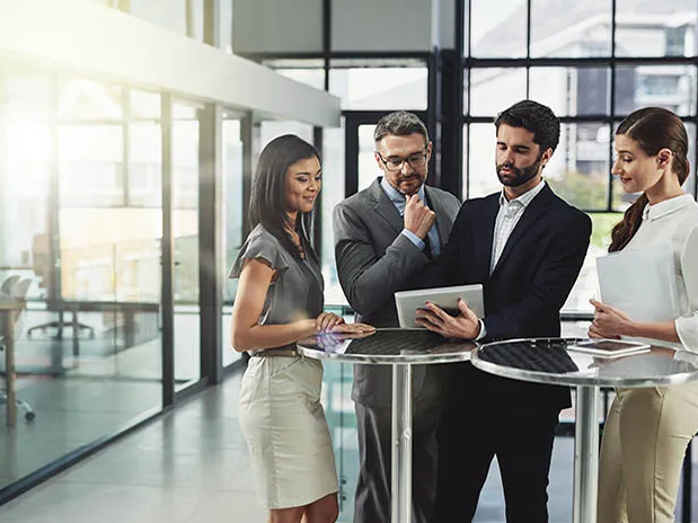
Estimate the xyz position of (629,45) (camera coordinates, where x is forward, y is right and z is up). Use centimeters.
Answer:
(967, 281, 216)

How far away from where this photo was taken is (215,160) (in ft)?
23.8

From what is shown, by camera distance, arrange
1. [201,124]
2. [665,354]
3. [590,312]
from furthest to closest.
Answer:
[590,312]
[201,124]
[665,354]

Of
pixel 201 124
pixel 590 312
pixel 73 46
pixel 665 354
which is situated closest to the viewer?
pixel 665 354

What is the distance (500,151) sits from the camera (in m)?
2.70

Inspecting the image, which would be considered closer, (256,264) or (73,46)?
(256,264)

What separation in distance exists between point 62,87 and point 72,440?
189 cm

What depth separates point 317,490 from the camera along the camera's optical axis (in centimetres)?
272

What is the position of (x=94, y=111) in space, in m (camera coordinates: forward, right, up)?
(5.45, -1.43, 0.84)

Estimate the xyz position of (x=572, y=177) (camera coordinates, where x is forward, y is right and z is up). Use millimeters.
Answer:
(9533, 2202, 828)

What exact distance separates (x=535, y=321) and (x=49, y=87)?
325 centimetres

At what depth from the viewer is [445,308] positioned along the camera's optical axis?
261 centimetres

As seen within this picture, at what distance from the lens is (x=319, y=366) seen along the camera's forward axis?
110 inches

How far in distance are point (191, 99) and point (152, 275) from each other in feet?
4.29

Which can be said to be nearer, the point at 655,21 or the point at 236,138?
the point at 236,138

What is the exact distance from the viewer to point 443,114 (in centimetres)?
976

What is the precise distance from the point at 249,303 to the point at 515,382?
0.75 m

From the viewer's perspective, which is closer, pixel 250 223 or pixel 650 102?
pixel 250 223

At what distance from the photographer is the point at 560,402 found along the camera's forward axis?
8.75 feet

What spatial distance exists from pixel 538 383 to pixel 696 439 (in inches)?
303

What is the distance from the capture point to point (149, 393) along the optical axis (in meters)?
6.29

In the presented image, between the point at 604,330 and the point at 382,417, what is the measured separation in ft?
2.55

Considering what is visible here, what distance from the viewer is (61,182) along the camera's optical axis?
516 cm
